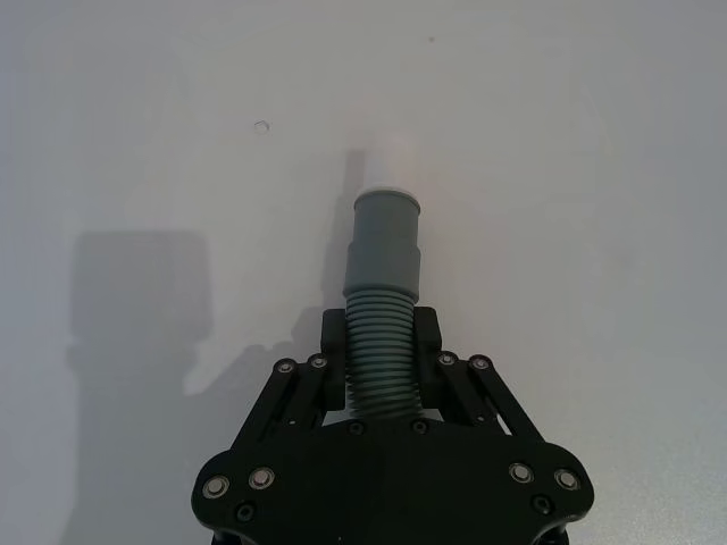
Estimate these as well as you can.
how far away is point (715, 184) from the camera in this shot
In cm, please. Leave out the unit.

19.4

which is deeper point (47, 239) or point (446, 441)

point (47, 239)

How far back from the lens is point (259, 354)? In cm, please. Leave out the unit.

18.1

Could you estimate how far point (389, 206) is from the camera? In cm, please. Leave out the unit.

17.2

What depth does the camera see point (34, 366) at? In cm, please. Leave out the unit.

17.7

